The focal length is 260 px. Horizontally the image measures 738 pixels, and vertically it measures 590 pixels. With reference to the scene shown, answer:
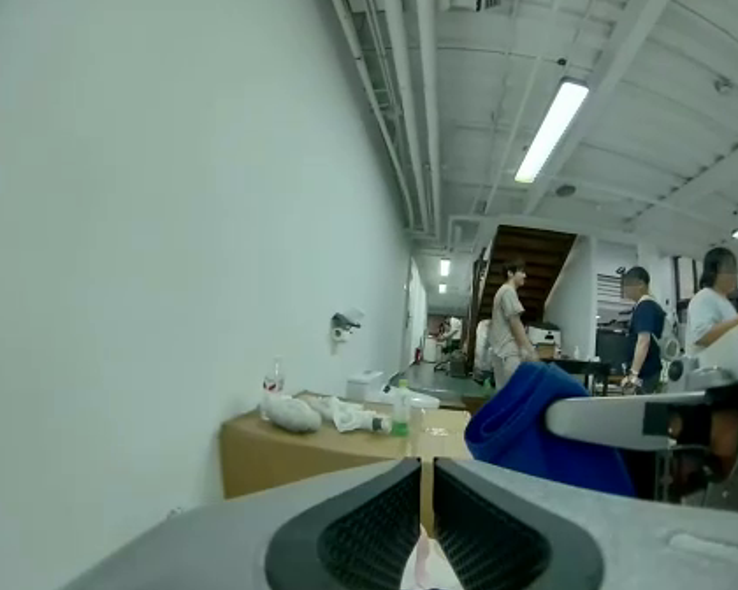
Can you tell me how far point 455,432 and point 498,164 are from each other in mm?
2818

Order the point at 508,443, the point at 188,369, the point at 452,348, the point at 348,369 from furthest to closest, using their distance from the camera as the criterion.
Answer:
the point at 452,348 → the point at 348,369 → the point at 188,369 → the point at 508,443

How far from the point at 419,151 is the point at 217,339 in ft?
6.960

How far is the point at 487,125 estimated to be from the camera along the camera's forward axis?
6.828 ft

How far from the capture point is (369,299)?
2.408m

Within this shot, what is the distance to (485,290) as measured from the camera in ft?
13.441

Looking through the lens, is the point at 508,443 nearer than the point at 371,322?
Yes

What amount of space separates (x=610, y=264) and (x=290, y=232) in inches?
167.31

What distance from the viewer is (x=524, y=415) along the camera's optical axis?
134 mm

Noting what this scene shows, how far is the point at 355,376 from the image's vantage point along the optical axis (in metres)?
1.486

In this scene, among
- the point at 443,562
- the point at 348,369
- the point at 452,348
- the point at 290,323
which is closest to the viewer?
the point at 443,562

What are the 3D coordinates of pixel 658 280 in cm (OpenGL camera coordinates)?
(404.5, 36.7, -243.8)

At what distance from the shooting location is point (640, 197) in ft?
6.561

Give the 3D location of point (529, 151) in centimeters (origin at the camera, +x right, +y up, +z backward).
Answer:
(123.0, 121.5, -179.8)

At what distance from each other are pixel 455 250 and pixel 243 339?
388.2 centimetres

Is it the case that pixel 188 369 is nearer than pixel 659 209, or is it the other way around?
pixel 188 369

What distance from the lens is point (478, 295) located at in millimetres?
4150

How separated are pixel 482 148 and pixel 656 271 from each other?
3143 mm

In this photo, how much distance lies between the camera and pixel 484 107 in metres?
1.903

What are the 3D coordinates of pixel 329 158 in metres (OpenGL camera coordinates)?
(-0.243, 0.771, -1.488)

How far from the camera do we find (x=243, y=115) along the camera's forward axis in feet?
2.710

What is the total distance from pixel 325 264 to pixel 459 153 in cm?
203.6

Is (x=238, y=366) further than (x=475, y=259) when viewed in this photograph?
No
